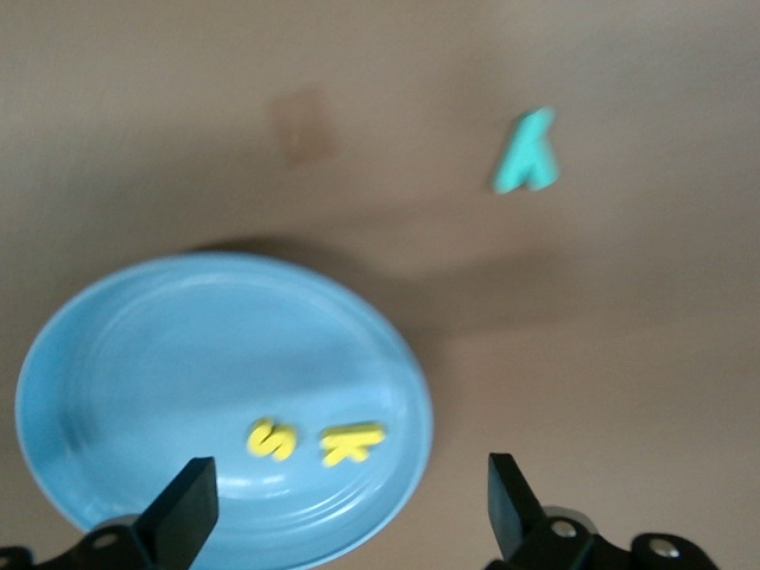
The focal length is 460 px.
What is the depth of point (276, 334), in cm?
22.6
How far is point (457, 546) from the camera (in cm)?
30.3
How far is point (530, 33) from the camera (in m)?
0.190
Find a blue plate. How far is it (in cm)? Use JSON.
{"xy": [154, 373], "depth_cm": 23.0}
